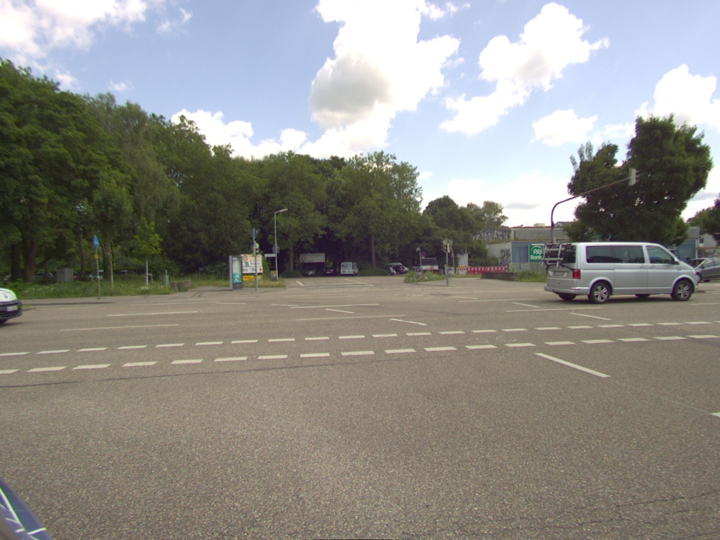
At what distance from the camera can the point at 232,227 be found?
48.3m

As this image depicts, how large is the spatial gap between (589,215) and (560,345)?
32.1 m

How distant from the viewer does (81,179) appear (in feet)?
114

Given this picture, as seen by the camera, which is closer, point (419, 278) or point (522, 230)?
point (419, 278)

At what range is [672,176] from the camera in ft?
101

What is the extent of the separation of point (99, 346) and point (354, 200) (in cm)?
5455

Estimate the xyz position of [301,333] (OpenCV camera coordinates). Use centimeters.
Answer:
(-127, 132, 966)

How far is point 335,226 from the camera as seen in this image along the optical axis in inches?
2473

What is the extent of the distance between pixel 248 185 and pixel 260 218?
6.56 meters

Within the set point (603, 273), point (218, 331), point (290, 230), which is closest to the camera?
point (218, 331)

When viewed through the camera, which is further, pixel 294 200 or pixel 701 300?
pixel 294 200

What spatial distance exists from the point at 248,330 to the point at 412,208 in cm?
5514

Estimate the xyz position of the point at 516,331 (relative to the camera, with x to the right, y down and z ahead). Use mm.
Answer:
(3143, 1210, 9057)

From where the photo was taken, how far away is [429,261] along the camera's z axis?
2155 inches

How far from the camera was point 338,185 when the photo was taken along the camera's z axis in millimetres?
64950

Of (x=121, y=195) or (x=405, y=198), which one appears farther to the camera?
(x=405, y=198)

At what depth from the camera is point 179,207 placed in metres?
56.2

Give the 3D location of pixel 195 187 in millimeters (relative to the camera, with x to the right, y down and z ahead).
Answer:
(-21647, -10476, 58605)

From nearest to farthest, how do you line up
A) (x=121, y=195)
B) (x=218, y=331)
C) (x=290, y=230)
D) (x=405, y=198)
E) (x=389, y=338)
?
(x=389, y=338) < (x=218, y=331) < (x=121, y=195) < (x=290, y=230) < (x=405, y=198)

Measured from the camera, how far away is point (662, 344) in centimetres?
722

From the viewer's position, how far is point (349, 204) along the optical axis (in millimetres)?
66014

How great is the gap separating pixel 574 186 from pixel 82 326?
116 ft

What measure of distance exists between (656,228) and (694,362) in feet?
109
